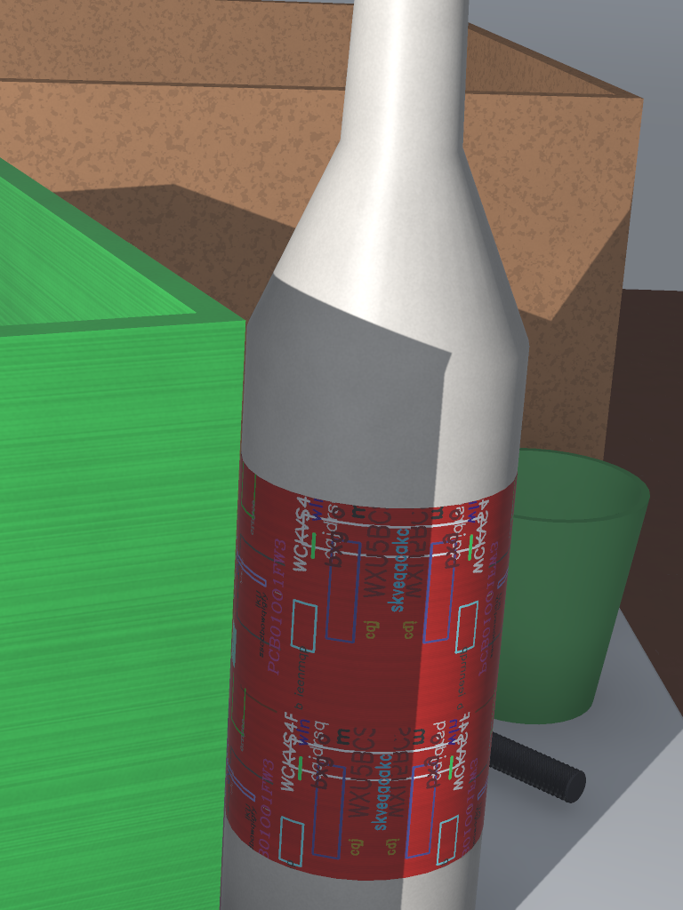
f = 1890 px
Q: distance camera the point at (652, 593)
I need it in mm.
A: Approximately 3249 mm.
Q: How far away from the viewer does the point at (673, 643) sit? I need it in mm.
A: It's about 3055 mm away.
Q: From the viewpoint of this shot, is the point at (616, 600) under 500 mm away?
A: no
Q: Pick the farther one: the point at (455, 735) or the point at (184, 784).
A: The farther one is the point at (455, 735).
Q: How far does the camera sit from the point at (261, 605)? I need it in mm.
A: I'd estimate 509 mm.
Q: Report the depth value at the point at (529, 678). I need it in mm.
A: I'd estimate 694 mm.
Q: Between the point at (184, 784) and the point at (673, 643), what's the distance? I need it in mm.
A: approx 2713 mm
